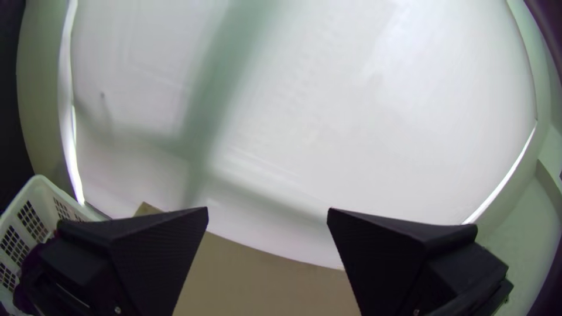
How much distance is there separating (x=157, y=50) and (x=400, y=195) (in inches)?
31.15

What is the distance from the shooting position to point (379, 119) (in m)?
0.420

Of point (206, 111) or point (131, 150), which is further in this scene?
point (131, 150)

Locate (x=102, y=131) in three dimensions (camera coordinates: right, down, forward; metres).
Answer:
(-0.494, -0.092, 0.455)

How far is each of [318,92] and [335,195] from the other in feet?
1.016

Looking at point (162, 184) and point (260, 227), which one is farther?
point (260, 227)

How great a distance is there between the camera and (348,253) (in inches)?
3.22

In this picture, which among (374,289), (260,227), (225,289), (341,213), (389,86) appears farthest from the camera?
(260,227)

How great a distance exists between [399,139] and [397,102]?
10.5 centimetres

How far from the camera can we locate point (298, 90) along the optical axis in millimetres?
401

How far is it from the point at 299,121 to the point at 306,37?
0.186 m

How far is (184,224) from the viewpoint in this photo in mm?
80

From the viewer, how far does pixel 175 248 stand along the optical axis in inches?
2.84

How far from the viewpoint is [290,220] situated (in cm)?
63.7

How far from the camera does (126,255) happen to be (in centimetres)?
4.4

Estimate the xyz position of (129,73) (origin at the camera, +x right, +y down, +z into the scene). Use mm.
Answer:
(-330, -212, 367)

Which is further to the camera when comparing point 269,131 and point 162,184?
point 162,184

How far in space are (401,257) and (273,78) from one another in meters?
0.398

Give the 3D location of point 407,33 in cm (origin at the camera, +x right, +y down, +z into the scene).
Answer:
(30.8, -28.1, 29.2)

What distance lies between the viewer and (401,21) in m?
0.279

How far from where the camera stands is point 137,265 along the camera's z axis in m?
0.049

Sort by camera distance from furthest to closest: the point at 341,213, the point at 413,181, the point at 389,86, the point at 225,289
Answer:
the point at 413,181 > the point at 225,289 > the point at 389,86 > the point at 341,213

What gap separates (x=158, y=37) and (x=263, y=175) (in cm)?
43.3
